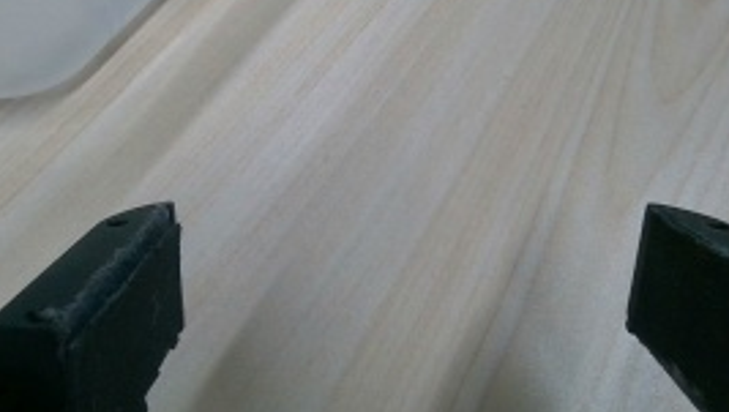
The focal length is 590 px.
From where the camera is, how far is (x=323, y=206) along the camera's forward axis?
0.449ft

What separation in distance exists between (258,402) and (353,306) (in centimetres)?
2.7

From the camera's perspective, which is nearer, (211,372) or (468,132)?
(211,372)

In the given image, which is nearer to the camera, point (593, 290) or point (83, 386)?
point (83, 386)

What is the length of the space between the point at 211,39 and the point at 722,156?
0.446ft

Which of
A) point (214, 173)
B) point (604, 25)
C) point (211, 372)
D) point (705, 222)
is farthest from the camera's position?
point (604, 25)

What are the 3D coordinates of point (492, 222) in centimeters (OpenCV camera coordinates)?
(3.0, 0.4, 13.8)

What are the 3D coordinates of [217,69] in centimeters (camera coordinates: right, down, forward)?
(-3.8, -3.5, 15.3)

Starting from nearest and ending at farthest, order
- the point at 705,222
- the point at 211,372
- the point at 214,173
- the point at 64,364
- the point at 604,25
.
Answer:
1. the point at 64,364
2. the point at 705,222
3. the point at 211,372
4. the point at 214,173
5. the point at 604,25

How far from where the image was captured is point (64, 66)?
0.454 ft

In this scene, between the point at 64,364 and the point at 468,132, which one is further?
the point at 468,132

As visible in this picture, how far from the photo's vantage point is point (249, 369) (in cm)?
11.8

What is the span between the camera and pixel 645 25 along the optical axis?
17.1 centimetres

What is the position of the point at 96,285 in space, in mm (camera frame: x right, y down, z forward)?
(-31, 9, 69)

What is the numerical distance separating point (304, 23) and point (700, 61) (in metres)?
0.111

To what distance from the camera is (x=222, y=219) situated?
0.133 m

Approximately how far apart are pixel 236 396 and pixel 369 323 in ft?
0.100

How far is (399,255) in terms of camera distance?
0.132 meters

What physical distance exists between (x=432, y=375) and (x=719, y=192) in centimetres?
8.7

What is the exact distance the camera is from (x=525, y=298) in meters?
0.130

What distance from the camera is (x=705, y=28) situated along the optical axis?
0.567 feet

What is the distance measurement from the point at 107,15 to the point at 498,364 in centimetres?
12.0

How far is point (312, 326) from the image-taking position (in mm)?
124
